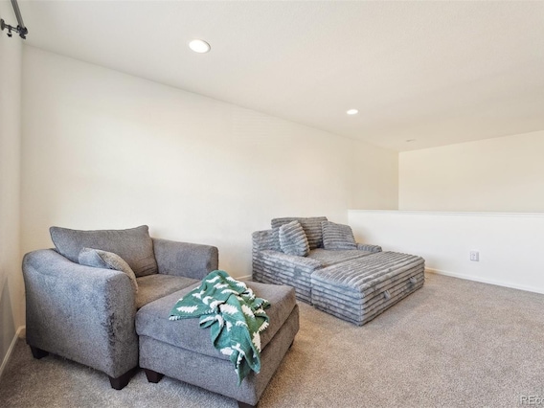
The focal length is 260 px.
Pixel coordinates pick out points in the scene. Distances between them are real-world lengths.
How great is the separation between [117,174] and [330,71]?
7.01 feet

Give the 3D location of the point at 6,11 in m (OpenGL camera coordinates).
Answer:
(-1.62, 1.18, -1.63)

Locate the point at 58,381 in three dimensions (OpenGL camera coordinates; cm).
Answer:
(-120, -100, -150)

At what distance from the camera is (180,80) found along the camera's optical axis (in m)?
2.58

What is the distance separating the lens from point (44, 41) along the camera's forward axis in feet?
6.56

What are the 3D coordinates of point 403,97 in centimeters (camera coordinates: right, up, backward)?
(144, 117, -285)

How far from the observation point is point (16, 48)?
1.88 meters

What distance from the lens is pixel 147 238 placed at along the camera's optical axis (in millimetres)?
2261

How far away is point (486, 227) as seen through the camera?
11.1ft

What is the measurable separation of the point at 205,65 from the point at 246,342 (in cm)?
218

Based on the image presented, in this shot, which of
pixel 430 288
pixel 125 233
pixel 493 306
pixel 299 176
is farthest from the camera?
pixel 299 176

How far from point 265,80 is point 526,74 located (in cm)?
233

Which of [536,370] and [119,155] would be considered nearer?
[536,370]

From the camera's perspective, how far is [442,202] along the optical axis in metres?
5.17

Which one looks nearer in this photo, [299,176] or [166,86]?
[166,86]

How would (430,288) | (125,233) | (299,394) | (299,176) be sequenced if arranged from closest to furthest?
1. (299,394)
2. (125,233)
3. (430,288)
4. (299,176)

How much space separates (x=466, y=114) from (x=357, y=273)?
8.77 feet

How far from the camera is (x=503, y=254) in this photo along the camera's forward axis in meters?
3.23

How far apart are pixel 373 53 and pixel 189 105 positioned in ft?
6.14

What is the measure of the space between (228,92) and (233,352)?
252cm

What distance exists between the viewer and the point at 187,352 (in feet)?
4.47

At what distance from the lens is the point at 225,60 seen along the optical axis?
86.4 inches

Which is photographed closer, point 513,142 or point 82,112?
point 82,112
